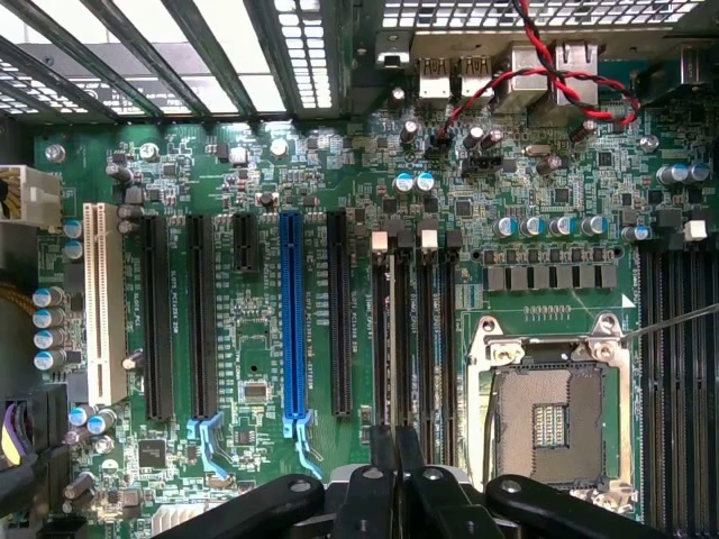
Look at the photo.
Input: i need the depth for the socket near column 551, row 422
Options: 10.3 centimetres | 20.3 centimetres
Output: 20.3 centimetres
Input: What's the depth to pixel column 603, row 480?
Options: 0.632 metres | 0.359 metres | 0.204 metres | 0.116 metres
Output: 0.204 metres
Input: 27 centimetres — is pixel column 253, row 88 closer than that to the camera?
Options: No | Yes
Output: Yes
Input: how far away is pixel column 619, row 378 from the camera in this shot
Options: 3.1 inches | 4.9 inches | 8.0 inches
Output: 8.0 inches
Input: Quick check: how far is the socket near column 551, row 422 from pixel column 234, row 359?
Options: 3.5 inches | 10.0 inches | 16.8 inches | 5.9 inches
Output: 5.9 inches
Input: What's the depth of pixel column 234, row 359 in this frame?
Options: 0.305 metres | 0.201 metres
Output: 0.201 metres
